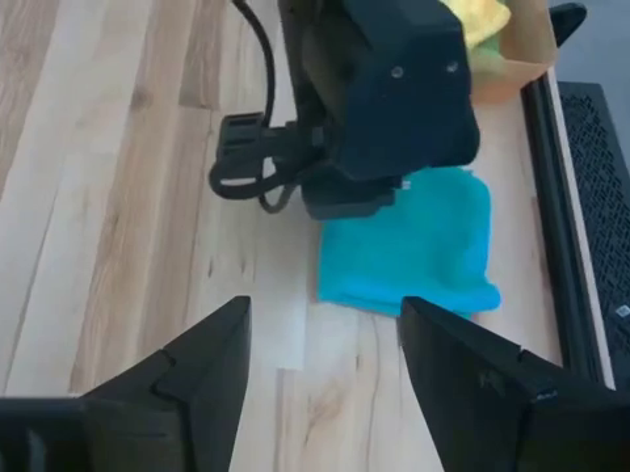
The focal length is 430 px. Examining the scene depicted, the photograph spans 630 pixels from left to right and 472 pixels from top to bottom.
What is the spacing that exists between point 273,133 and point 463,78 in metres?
0.160

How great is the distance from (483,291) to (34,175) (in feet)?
1.303

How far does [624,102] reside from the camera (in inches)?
67.58

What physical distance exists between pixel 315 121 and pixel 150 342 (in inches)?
8.25

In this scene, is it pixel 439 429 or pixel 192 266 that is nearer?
pixel 439 429

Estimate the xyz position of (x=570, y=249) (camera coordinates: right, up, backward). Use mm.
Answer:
(232, -13, -401)

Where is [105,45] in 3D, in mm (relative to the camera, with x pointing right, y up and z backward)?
(-206, 188, -405)

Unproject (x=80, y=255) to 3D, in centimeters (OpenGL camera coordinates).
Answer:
(-19.2, -1.6, -33.5)

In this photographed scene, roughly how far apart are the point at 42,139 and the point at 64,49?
10.1cm

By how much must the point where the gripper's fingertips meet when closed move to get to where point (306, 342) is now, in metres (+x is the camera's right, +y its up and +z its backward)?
(-0.010, -0.068, -0.237)

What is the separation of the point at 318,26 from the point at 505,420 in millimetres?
188

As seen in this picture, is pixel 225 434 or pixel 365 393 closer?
pixel 225 434

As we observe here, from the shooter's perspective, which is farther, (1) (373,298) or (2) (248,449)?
(1) (373,298)

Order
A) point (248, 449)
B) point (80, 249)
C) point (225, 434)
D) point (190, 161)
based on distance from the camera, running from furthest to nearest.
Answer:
point (190, 161) > point (80, 249) > point (248, 449) > point (225, 434)

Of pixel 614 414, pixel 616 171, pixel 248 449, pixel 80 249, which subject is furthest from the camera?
pixel 616 171

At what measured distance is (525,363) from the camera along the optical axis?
7.1cm

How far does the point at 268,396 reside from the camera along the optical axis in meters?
0.327

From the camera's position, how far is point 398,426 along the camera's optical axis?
338mm

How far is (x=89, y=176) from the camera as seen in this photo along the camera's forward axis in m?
0.358

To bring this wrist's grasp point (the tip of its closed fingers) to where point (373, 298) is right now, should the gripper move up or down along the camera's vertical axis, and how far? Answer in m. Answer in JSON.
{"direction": "down", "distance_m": 0.032}

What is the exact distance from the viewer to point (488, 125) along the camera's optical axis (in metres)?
0.454

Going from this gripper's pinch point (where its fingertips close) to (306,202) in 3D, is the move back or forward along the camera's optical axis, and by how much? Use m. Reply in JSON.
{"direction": "forward", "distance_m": 0.150}

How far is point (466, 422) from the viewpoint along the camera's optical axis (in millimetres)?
76

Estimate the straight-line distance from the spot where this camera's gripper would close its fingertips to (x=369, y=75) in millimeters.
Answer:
106

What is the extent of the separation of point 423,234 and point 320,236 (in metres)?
0.091

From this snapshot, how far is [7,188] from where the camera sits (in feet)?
1.119

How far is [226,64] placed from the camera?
1.385 ft
